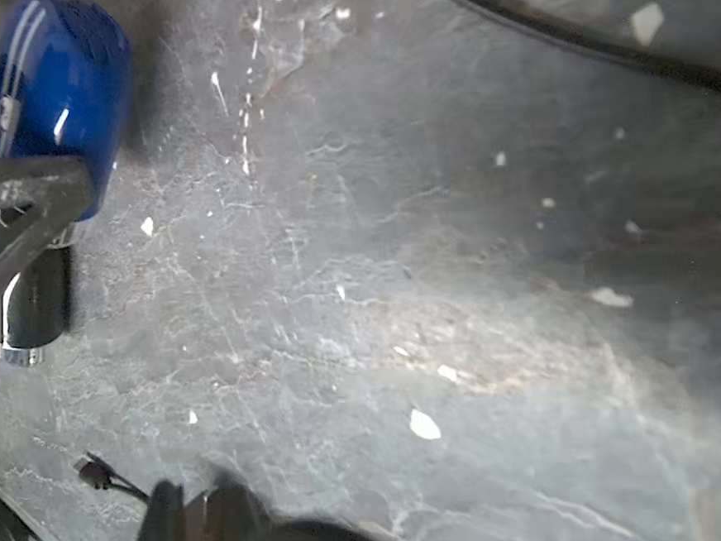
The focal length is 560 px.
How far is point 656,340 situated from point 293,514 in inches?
4.98

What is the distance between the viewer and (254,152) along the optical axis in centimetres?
16.3

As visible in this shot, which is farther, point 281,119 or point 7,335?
point 7,335

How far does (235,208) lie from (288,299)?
0.031 metres

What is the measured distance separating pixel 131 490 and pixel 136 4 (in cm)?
20.5

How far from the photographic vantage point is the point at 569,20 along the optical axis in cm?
11.5

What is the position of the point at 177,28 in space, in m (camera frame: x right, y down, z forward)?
(-0.059, -0.073, 0.164)

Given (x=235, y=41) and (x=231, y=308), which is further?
(x=231, y=308)

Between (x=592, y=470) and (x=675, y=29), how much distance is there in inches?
3.33

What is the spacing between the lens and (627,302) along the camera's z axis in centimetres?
12.7

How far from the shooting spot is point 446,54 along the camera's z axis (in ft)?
0.419

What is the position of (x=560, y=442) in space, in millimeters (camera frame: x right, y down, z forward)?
(40, 34, 144)

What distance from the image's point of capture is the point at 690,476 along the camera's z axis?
13.3cm

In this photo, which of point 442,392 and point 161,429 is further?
point 161,429

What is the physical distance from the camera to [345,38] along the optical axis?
13.7 cm

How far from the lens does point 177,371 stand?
0.215 metres

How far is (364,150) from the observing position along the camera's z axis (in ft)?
0.474
